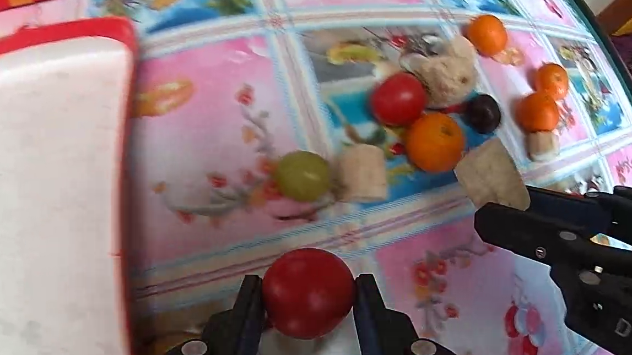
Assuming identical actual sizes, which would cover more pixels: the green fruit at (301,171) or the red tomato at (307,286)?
the red tomato
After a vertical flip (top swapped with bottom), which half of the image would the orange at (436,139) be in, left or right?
right
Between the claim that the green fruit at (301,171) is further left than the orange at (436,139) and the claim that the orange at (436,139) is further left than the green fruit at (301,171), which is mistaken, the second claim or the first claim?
the second claim
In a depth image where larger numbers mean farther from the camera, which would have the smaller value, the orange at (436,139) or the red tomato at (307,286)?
the red tomato
